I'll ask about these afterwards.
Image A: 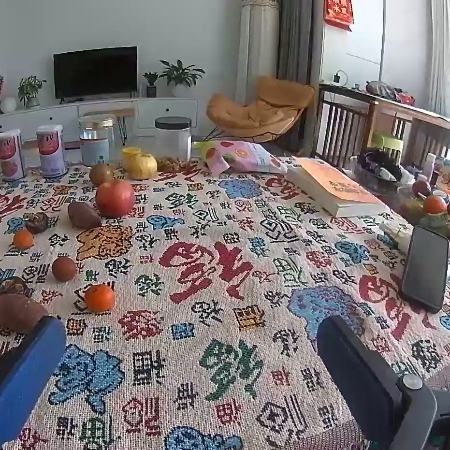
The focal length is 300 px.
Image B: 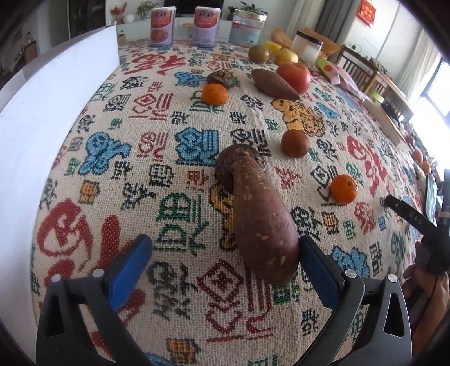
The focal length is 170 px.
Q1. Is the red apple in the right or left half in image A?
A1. left

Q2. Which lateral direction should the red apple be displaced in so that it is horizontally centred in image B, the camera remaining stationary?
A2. left

